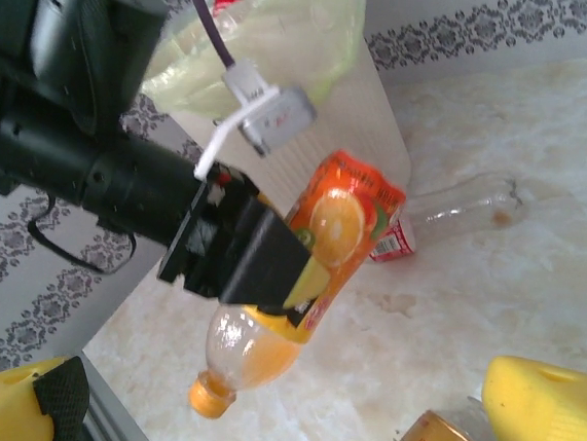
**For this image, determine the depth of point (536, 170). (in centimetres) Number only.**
46.2

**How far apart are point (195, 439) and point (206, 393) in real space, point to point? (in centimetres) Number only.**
22.6

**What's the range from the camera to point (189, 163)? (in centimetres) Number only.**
24.0

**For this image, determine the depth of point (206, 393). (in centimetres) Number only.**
27.2

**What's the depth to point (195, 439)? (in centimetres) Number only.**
45.0

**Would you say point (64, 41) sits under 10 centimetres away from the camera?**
no

